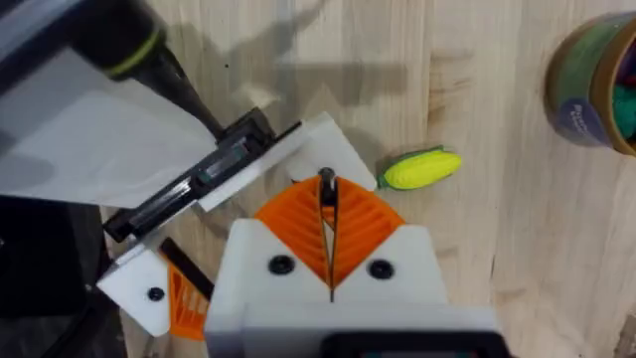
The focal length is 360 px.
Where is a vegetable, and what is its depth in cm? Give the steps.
Position in the image: (420, 170)
Edges: (415, 152), (422, 186)
Apparent span = sqrt((422 - 415)**2 + (186 - 152)**2) = 35 px
True span ~ 3.7 cm
Distance from the camera = focal length * true span / apparent span = 360 * 3.7 / 35 = 38.1 cm
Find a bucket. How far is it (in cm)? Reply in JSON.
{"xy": [596, 81], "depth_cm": 31.2}
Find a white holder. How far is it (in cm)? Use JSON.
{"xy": [320, 149], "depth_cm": 20.8}
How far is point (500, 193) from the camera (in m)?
0.421
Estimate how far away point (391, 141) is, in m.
0.399
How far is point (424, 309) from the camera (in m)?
0.101
